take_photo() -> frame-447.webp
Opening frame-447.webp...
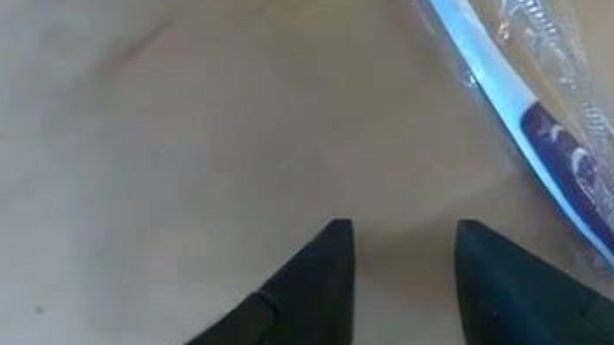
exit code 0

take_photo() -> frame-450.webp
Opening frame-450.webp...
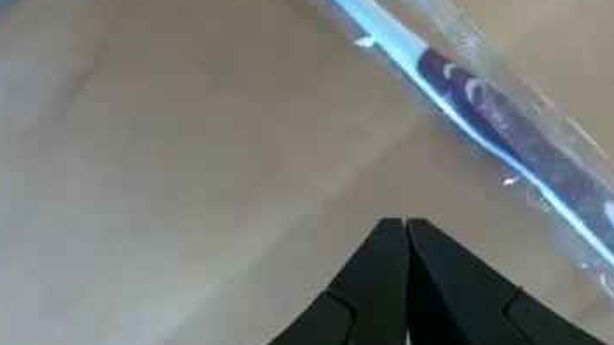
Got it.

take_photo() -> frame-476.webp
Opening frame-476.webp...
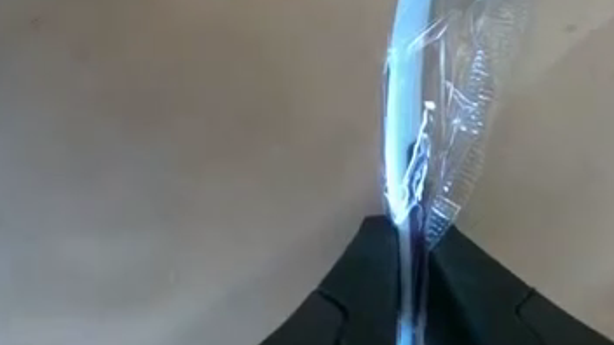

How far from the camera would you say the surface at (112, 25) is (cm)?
8 cm
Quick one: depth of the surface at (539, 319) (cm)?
7 cm
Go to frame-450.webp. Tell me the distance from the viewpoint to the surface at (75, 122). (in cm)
13 cm
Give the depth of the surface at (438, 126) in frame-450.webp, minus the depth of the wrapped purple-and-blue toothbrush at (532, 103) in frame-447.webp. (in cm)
2 cm
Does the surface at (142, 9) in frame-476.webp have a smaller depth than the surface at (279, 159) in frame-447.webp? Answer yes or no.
yes
